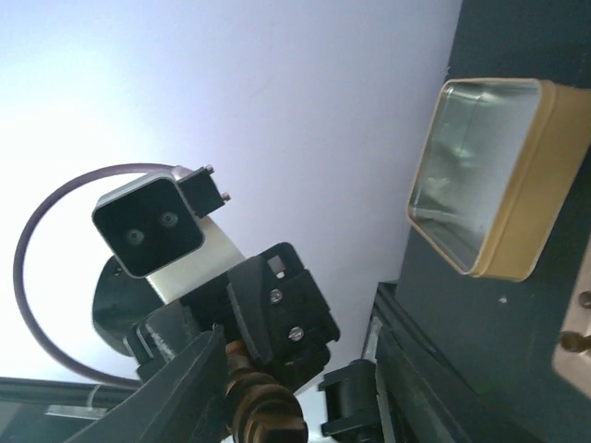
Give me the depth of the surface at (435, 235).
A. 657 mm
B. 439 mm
B. 439 mm
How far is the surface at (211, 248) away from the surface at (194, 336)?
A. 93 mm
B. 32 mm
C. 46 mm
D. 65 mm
D. 65 mm
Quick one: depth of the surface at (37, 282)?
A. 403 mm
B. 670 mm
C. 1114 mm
B. 670 mm
